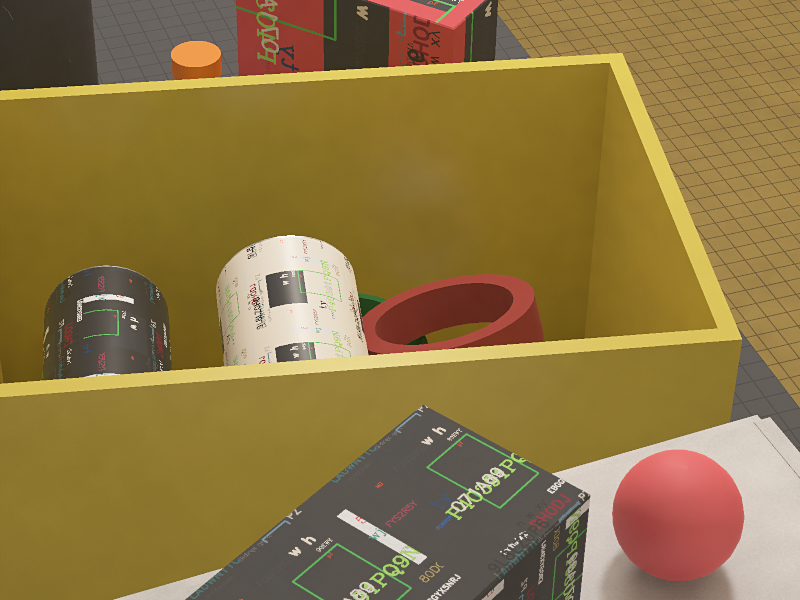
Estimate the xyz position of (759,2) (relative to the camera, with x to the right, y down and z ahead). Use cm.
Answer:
(49.8, -41.2, 290.5)

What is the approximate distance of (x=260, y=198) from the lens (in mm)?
1218

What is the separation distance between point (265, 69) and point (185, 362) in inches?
7.64

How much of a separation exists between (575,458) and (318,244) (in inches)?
6.97

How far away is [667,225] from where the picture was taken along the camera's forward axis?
1089 mm

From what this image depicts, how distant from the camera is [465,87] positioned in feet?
3.90

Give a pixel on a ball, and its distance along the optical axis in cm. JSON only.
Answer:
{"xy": [678, 515], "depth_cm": 70.5}

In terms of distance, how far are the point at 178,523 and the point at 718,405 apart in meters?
0.27

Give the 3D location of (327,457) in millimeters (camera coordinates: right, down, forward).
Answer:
(-35, 76, 1010)

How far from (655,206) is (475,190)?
15.5cm

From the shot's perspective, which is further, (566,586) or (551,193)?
(551,193)

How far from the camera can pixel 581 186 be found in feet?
4.08

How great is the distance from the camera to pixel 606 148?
121.7 cm

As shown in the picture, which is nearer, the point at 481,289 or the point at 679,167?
the point at 481,289

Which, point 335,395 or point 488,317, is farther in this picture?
point 488,317

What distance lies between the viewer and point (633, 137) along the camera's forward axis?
1149 mm

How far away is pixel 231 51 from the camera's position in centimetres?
161.1

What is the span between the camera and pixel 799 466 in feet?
2.56
